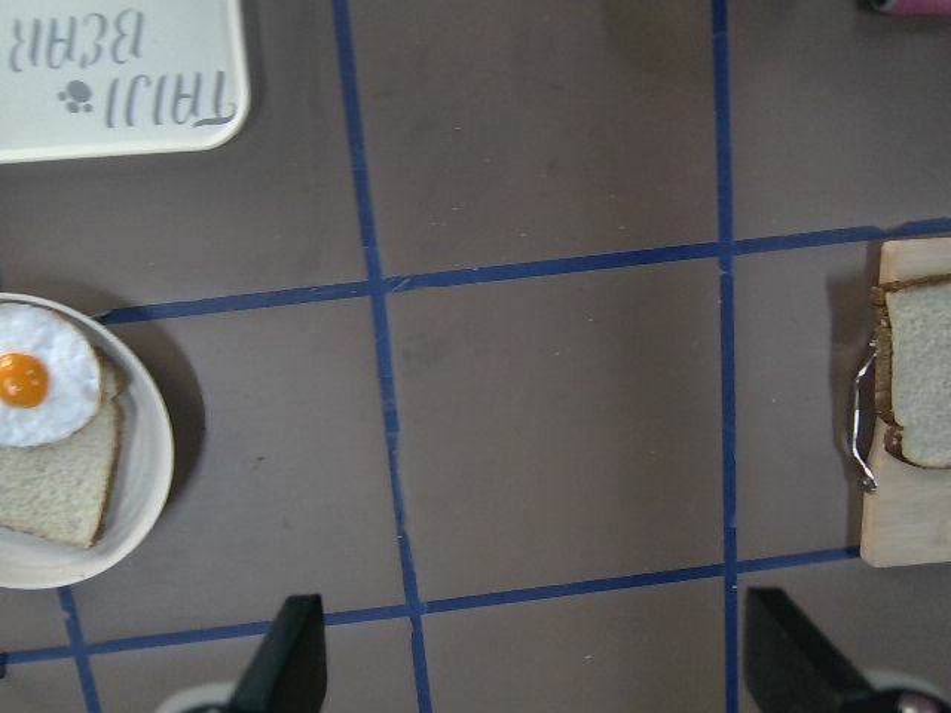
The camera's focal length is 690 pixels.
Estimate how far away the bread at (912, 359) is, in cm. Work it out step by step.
Real size ≈ 13.0 cm
Edge pixels: (912, 280), (912, 464)
Size in the image = 464 − 280 = 184 px
Depth = focal length × real size / size in the image = 690 × 13.0 / 184 = 48.8 cm
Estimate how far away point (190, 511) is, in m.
0.488
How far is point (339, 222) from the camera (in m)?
0.454
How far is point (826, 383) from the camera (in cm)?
49.8
